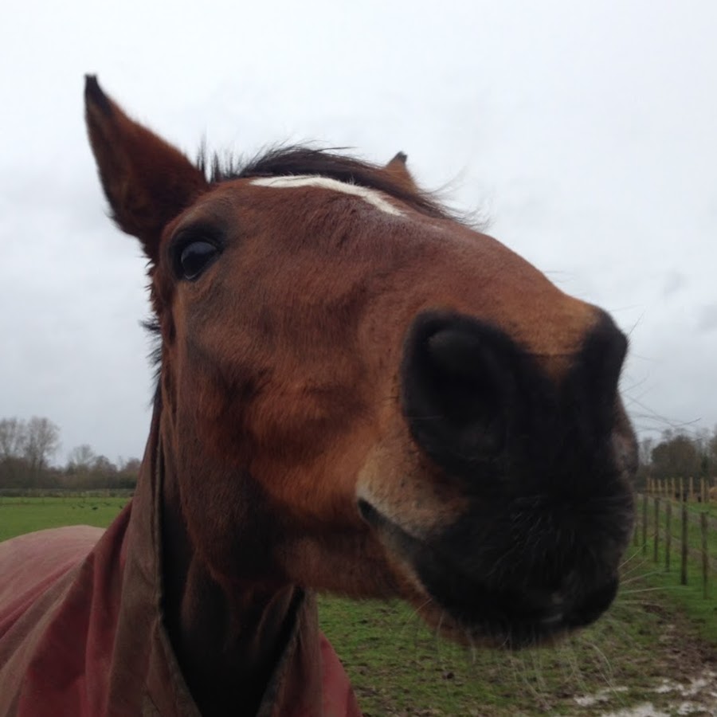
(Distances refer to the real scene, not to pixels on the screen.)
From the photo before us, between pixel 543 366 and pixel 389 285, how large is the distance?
1.81 feet

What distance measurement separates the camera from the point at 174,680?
2.23m

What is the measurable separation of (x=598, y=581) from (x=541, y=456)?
0.34m

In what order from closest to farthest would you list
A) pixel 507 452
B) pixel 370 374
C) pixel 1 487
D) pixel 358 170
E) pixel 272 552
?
pixel 507 452 < pixel 370 374 < pixel 272 552 < pixel 358 170 < pixel 1 487

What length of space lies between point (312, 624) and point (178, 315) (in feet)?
4.33

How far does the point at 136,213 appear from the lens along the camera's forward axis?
2678mm

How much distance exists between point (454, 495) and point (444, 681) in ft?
23.9

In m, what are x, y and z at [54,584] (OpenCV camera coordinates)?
(-1.46, 1.08, 3.27)

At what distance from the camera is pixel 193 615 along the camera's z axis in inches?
93.8

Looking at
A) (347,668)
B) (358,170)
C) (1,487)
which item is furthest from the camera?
(1,487)

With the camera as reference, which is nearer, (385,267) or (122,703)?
(385,267)

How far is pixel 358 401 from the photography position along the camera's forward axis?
67.9 inches

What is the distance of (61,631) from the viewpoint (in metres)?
2.56

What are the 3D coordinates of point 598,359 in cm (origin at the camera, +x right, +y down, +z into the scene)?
(49, 0, 137)

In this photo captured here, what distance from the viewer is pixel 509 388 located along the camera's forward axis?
4.28ft

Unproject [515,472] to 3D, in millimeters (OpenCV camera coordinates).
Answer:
(301, 220, 1306)

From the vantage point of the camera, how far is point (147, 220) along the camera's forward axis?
2.69 meters

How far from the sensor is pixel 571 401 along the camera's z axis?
51.6 inches

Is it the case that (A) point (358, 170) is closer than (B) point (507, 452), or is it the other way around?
(B) point (507, 452)

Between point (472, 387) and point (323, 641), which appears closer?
point (472, 387)

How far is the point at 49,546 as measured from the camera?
4.92 metres

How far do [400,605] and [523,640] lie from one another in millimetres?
688

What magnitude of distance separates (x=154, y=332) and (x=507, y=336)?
209 centimetres
